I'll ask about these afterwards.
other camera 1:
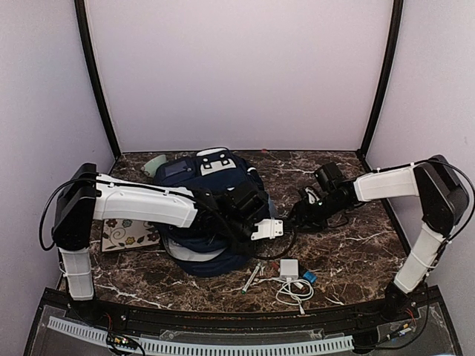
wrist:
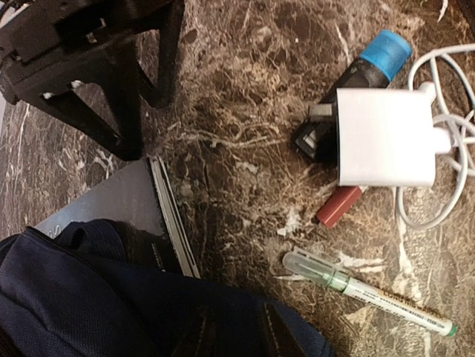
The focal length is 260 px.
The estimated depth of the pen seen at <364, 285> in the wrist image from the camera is 13cm.
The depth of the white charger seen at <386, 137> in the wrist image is 11cm.
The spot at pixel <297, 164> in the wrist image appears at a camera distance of 16cm.
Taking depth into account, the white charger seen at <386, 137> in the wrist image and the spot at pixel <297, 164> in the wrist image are 6cm apart.
